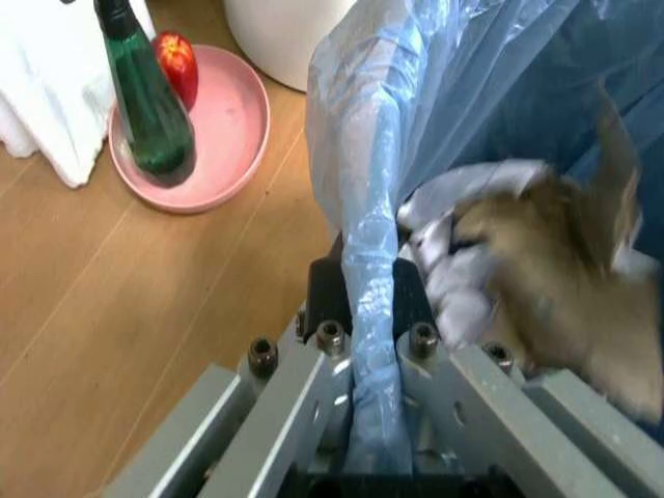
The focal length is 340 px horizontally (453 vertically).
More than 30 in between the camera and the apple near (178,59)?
No
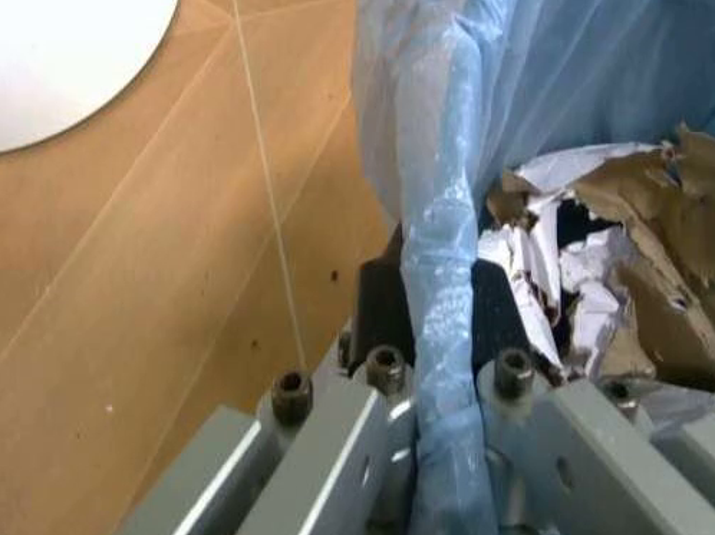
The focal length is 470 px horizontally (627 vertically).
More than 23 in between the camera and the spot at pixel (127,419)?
No
